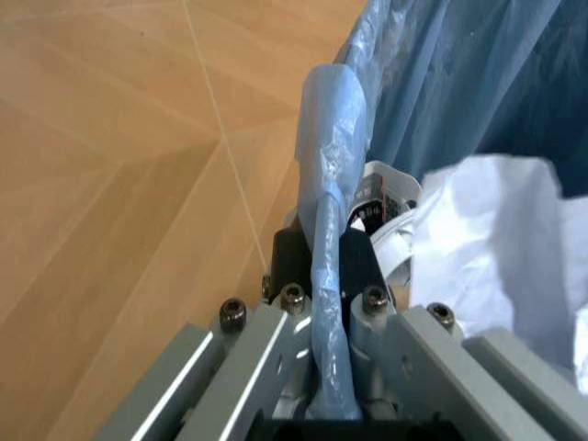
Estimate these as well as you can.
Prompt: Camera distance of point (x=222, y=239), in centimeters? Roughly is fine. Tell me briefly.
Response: In this image, the depth of point (x=222, y=239) is roughly 54 cm.

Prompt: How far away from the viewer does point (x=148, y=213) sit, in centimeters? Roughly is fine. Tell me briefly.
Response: Measured from the camera, point (x=148, y=213) is 54 cm away.

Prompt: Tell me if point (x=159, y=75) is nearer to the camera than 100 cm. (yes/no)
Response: yes

